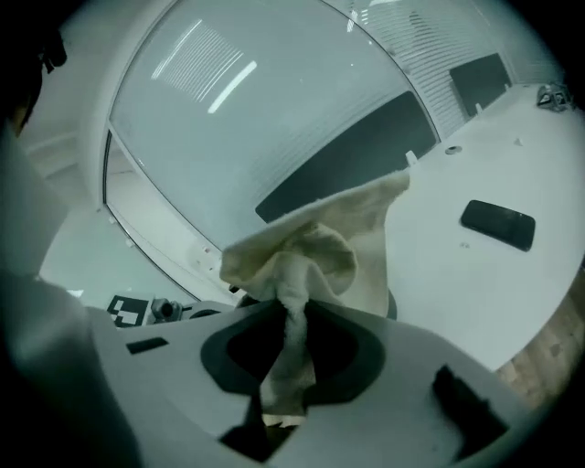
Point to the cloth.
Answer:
[311,256]

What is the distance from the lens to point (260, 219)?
2.143ft

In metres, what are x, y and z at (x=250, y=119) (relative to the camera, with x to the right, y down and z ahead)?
(-0.165, -0.436, 0.432)

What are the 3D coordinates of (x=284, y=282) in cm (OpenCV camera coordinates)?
(-0.7, 3.8, 10.0)

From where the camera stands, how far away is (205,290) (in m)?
1.387

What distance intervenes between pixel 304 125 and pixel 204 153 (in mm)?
444

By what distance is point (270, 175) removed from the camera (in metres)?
0.544

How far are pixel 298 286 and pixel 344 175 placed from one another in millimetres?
503

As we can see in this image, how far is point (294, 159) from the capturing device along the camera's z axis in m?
0.507

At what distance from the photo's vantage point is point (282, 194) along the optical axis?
0.544 m

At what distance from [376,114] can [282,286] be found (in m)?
0.604

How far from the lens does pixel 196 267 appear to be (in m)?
1.380

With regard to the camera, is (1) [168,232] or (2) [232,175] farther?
(1) [168,232]

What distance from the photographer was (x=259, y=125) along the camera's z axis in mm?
445

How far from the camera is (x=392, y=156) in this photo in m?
0.425

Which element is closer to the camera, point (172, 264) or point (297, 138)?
point (297, 138)

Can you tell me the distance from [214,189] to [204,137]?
0.240 m
